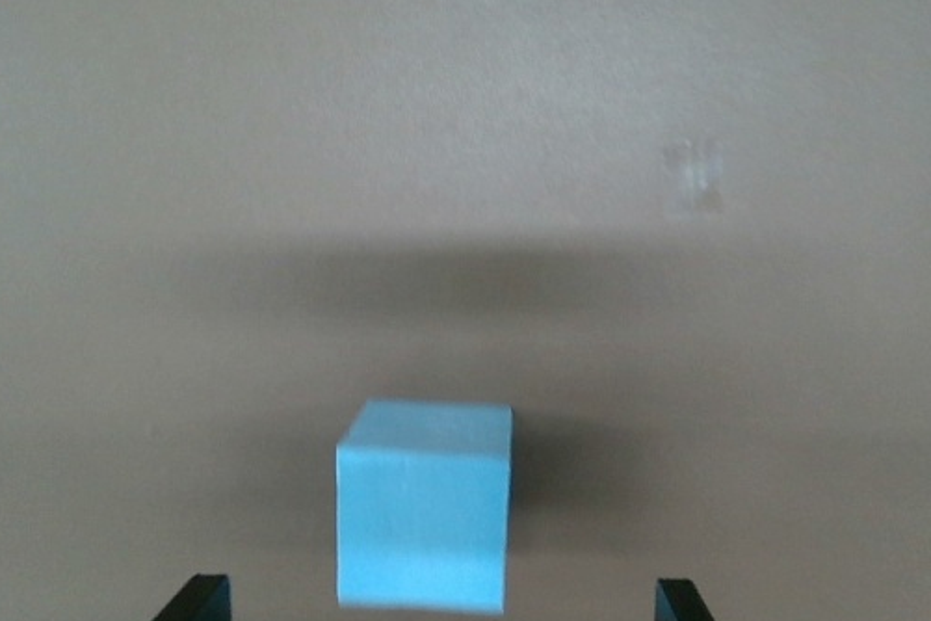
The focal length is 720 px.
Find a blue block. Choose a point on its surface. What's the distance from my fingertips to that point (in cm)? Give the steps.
Where the fingertips would meet: at (445, 592), depth ≈ 16.4 cm
Blue block: at (420, 465), depth ≈ 23.6 cm
Forward = object depth − fingertip depth = 23.6 − 16.4 = 7.2 cm
Right of the fingertips ≈ -1.3 cm
Down from the fingertips ≈ -1.5 cm
Total distance = √(forward² + right² + down²) = √(7.2² + (-1.3)² + (-1.5)²) = 7.5 cm
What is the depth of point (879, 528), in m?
0.310
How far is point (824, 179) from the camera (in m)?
0.278
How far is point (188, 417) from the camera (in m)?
0.309
